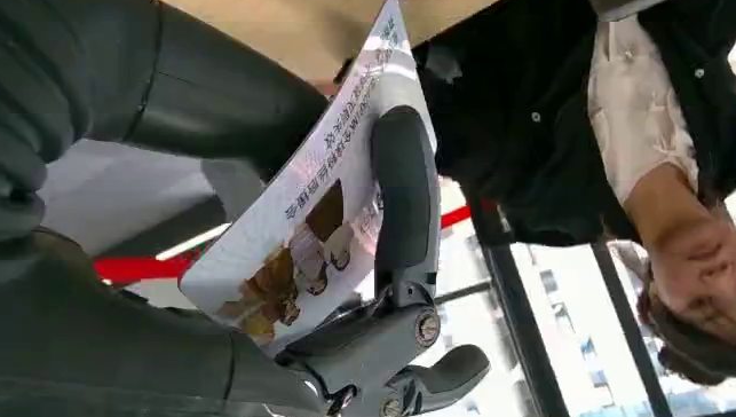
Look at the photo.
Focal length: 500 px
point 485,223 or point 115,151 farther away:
point 115,151
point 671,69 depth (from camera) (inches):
26.3
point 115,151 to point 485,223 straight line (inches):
73.4
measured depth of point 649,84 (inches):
26.0
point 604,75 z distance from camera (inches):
26.3
